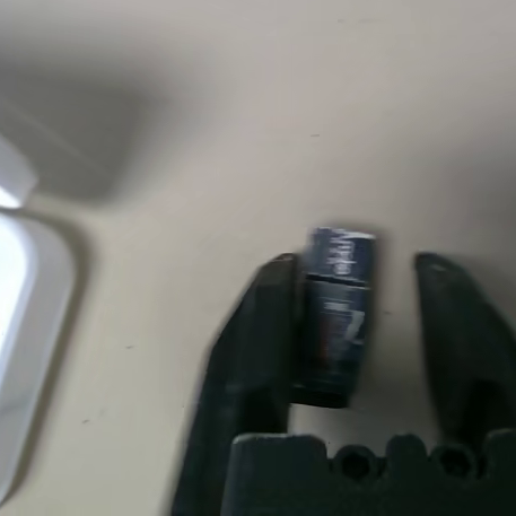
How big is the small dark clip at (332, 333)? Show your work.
Physical size ~ 4.5 cm
Edge pixels: (327, 406), (341, 228)
Apparent size = sqrt((341 - 327)**2 + (406 - 228)**2) = 179 px
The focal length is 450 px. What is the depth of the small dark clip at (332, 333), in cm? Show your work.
Distance from the camera = focal length * physical size / apparent size = 450 * 4.5 / 179 = 11.3 cm
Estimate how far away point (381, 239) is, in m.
0.124
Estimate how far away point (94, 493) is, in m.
0.122
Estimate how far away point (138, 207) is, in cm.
13.4
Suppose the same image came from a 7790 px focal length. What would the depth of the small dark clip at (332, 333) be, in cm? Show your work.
Distance from the camera = focal length * physical size / apparent size = 7790 * 4.5 / 179 = 195.8 cm
